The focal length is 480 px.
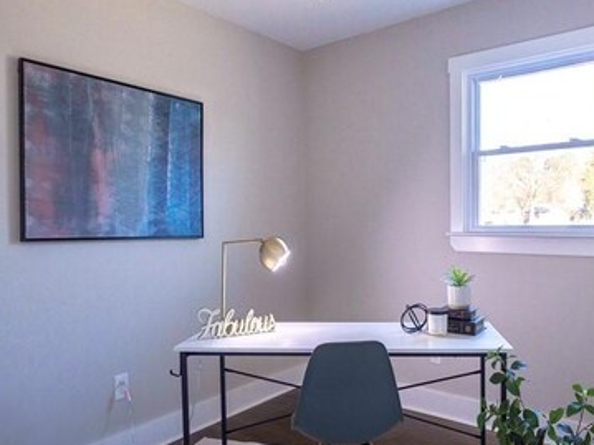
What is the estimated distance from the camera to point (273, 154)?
11.8 feet

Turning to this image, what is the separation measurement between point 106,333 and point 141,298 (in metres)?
0.26

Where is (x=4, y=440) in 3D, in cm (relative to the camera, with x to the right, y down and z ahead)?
(-132, 100, 231)

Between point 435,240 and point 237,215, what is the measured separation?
1354 mm

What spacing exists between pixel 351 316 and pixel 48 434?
6.42ft

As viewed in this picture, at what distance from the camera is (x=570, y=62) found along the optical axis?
254cm

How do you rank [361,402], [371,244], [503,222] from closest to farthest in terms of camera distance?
1. [361,402]
2. [503,222]
3. [371,244]

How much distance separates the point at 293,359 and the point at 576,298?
2.08m

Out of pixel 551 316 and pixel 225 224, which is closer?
pixel 551 316

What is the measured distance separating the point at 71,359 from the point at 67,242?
23.5 inches

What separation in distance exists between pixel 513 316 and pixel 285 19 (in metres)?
2.39

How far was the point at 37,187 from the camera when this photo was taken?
7.89ft

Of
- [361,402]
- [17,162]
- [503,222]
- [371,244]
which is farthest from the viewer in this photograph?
[371,244]

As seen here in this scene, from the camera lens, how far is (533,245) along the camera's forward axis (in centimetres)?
260

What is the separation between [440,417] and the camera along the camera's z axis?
3006mm

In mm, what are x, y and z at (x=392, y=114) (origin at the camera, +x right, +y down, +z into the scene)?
(680, -745, 3267)

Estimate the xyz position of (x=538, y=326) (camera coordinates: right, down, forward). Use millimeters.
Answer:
(1402, 602, 2606)

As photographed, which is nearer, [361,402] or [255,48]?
[361,402]

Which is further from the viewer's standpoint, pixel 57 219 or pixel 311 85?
pixel 311 85

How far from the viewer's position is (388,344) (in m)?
1.92

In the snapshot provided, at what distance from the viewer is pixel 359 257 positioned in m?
3.47

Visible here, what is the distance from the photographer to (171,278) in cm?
297

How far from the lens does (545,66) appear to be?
2636 millimetres
